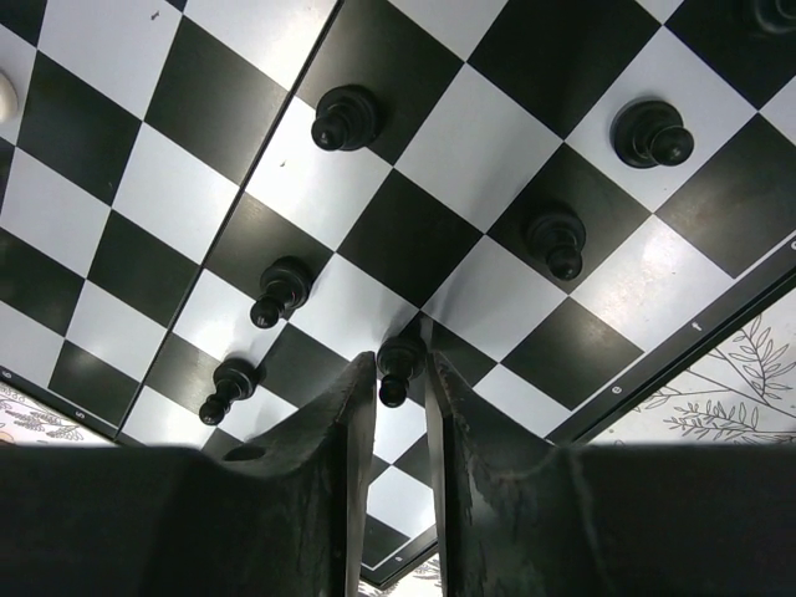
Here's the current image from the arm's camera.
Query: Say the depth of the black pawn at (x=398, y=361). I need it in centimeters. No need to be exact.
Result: 15 cm.
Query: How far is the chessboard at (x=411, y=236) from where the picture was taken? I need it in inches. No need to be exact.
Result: 6 in.
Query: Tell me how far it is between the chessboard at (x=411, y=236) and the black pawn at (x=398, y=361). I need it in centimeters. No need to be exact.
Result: 4 cm.
